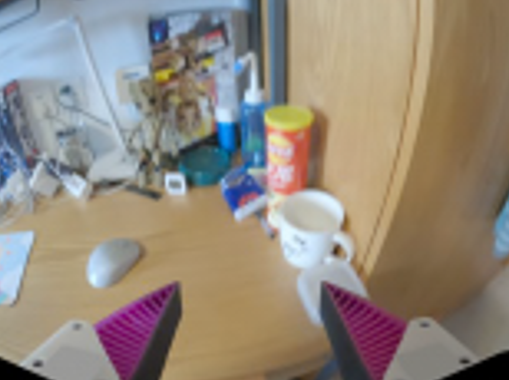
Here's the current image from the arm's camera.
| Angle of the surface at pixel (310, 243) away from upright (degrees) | 3 |
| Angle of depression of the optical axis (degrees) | 38 |
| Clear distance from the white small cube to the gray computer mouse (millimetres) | 170 |
